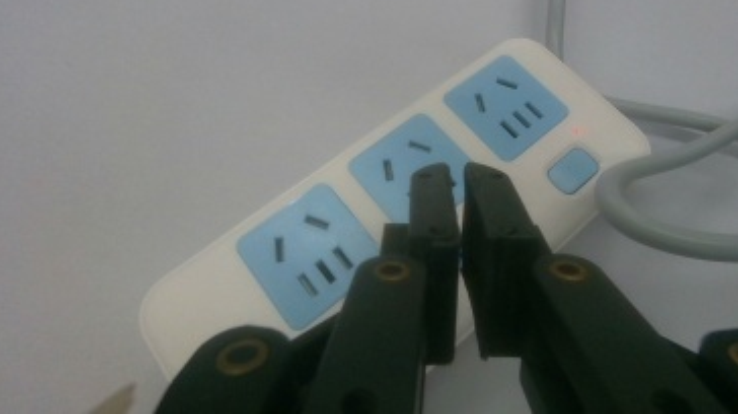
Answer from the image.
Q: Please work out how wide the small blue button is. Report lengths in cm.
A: 1.1 cm.
